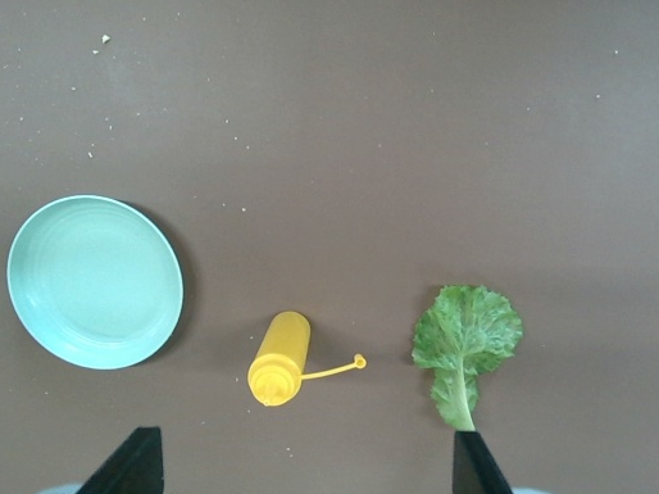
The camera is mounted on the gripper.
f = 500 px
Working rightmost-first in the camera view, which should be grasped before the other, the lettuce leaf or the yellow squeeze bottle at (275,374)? the lettuce leaf
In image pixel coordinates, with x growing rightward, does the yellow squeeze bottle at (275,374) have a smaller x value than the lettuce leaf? yes
